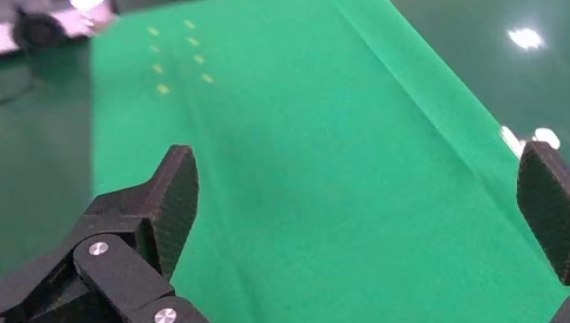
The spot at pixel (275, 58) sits 0.892 meters from the camera.
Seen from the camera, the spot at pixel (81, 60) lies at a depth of 1.929 meters.
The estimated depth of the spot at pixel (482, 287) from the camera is 0.557 meters.
